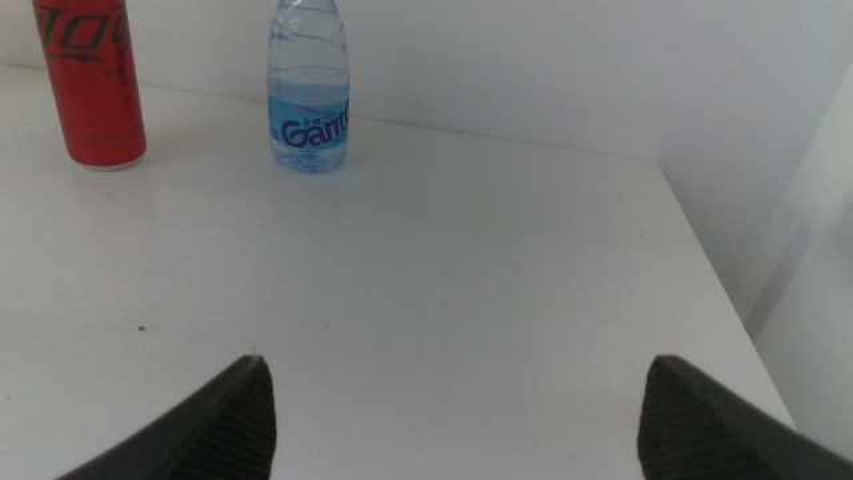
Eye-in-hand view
Q: sideways and vertical correction to aim the gripper at the can? A rough figure will do.
A: Left: 25 cm, up: 2 cm.
Q: How far does the arm still need to advance before the fingertips are even with the can? A rough figure will do.
A: 34 cm.
